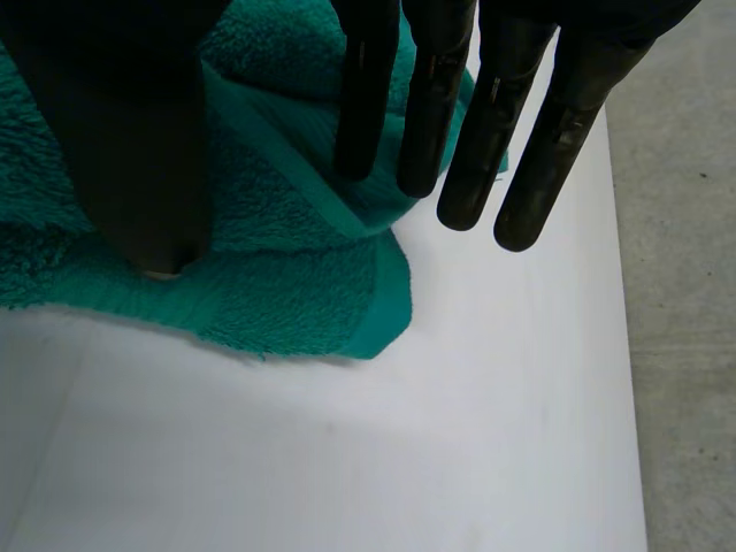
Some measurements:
### Judge whether the point at [124, 326] lies more than 10 inches away from the camera. Answer yes or no.
no

### Judge whether the point at [353, 358] lies more than 4 inches away from the camera. Answer yes or no.
yes

### Judge whether the point at [668, 320] lies more than 10 inches away from the camera. Answer yes or no.
yes

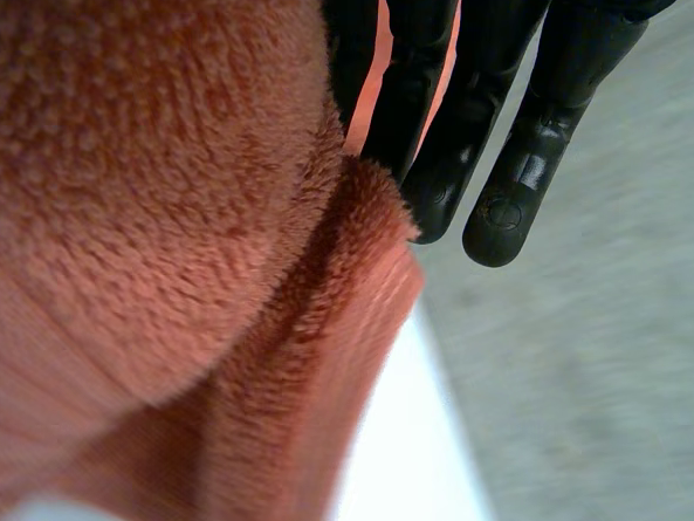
### Judge whether the point at [533, 248] lies more than 40 inches away from the camera. Answer yes or no.
no

### Judge whether the point at [625, 166] lies more than 8 inches away from the camera. Answer yes or no.
yes

### Judge whether the point at [480, 340] lies more than 30 inches away from the camera. Answer yes or no.
no

